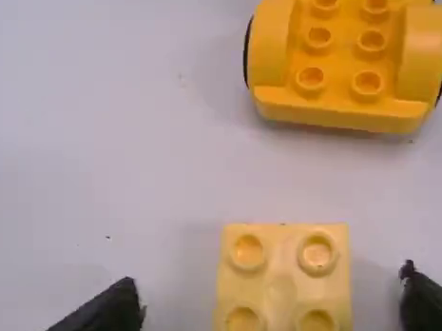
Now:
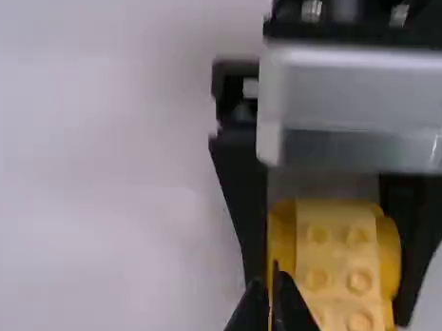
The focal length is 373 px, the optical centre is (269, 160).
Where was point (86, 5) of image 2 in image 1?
out of view
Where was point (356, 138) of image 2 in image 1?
moved
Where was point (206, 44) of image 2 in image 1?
out of view
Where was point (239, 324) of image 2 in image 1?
on the gripper
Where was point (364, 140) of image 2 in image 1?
moved
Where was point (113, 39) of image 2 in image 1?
out of view
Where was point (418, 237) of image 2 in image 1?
moved
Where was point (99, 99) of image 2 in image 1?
out of view
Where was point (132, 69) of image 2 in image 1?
out of view
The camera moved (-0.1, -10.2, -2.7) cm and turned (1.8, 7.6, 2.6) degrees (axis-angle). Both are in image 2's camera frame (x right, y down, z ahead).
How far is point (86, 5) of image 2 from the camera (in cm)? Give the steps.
In image 1: out of view, so can't triangulate
Depth by eye ≈ 26.8 cm
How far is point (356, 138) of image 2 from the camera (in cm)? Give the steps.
In image 1: it moved, so can't triangulate
Depth by eye ≈ 9.7 cm
